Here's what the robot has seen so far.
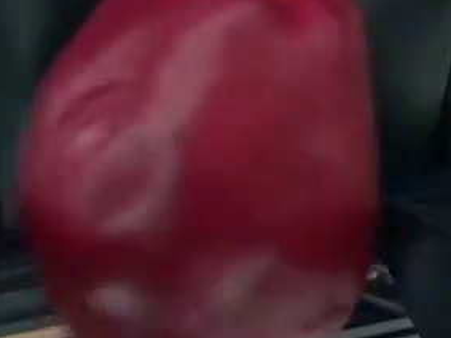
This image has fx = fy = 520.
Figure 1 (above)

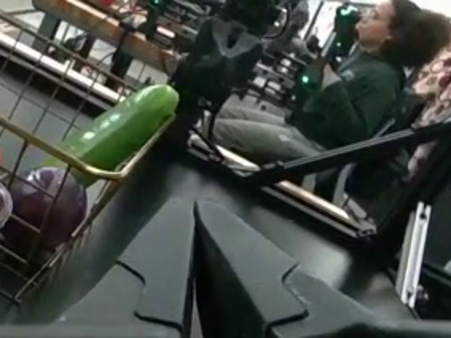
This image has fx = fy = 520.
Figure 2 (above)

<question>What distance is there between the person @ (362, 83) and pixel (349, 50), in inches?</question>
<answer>Measured point to point, the person @ (362, 83) and pixel (349, 50) are 7.4 inches apart.</answer>
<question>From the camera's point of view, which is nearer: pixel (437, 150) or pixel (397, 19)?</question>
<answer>Checking pixel (437, 150) against pixel (397, 19), the one with less depth is pixel (437, 150).</answer>
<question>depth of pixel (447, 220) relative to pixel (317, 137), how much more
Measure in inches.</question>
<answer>Compared with pixel (317, 137), pixel (447, 220) is farther from the lens by 42.9 inches.</answer>
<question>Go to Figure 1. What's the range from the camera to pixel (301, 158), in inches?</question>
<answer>Along the camera's viewing axis, pixel (301, 158) is 3.9 inches out.</answer>
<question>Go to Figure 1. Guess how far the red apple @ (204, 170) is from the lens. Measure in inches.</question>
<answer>From the lens, the red apple @ (204, 170) is about 3.6 inches away.</answer>
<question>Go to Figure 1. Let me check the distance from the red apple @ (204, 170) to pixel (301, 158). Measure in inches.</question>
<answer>The straight-line distance between the red apple @ (204, 170) and pixel (301, 158) is 0.8 inches.</answer>
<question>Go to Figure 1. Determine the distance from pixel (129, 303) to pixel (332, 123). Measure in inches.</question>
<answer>Between pixel (129, 303) and pixel (332, 123), the distance is 2.0 inches.</answer>
